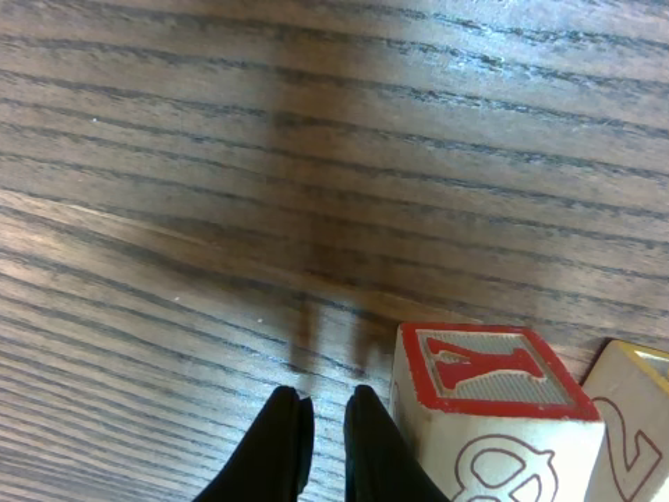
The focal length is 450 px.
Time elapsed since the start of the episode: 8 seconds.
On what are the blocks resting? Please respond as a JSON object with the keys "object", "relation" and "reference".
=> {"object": "blocks", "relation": "on", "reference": "wood-grained surface"}
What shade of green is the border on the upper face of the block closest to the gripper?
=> The border is red, not green.
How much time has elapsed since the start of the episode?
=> 8 seconds
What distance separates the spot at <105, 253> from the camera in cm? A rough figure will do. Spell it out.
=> Ten centimetres
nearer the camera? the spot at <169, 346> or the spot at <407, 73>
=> The spot at <407, 73>
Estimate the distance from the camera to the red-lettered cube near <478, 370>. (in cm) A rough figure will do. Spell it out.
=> Eight centimetres
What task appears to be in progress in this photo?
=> The gripper appears to be handling toy blocks, possibly preparing to pick one up.
